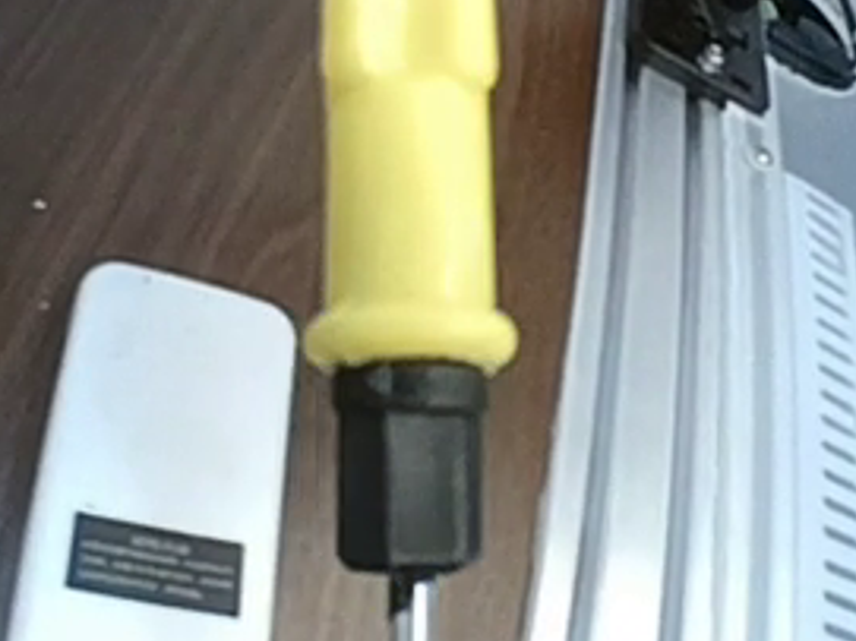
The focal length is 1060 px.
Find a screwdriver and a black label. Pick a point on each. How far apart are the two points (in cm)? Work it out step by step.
Screwdriver: at (415, 339), depth ≈ 8.8 cm
Black label: at (121, 560), depth ≈ 20.6 cm
Offset across the image ≈ 8.1 cm
Depth offset = 20.6 - 8.8 = 11.8 cm
Straight-line distance = √(offset across the image² + depth offset²) = √(8.1² + 11.8²) = 14.3 cm
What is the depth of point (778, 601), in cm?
29.2
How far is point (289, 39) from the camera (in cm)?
34.2
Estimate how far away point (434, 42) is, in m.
0.10
